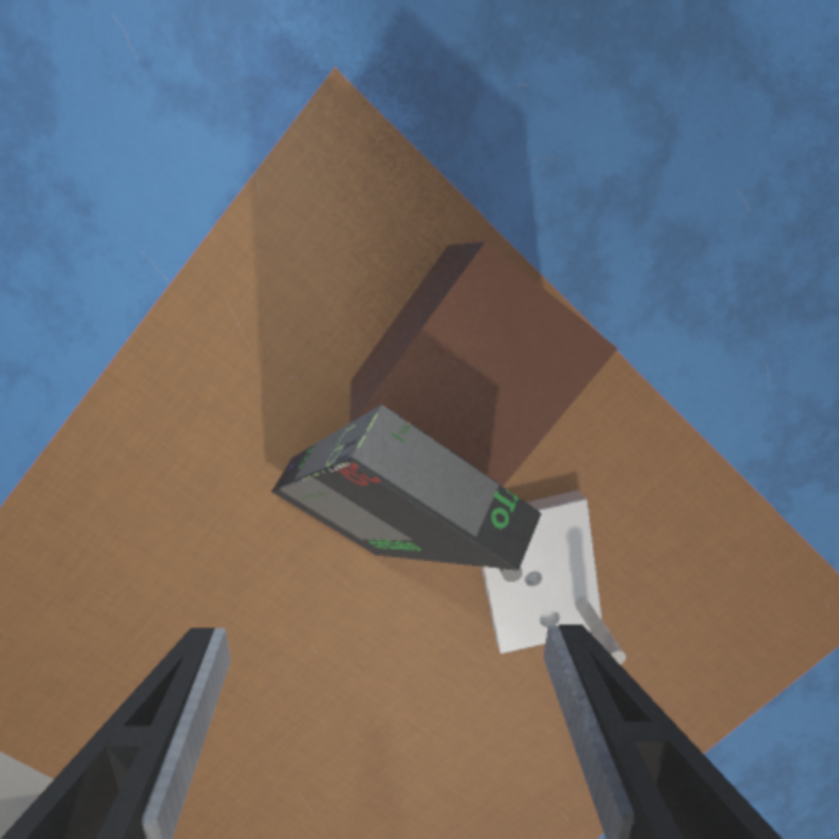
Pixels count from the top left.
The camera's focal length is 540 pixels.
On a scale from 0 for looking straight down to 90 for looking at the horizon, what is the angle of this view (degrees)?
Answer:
18 deg
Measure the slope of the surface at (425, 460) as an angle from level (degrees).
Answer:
34 deg
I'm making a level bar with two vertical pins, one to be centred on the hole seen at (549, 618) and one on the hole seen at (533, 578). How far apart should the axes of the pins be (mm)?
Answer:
27 millimeters
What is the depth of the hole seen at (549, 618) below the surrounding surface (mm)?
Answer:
4 millimeters
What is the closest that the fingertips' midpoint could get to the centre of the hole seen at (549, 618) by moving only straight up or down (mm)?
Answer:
143 millimeters
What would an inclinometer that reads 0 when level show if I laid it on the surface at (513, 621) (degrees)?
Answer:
0 deg
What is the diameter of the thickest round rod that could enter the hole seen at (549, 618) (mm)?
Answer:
11 millimeters
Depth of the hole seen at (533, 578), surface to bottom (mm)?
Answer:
5 millimeters
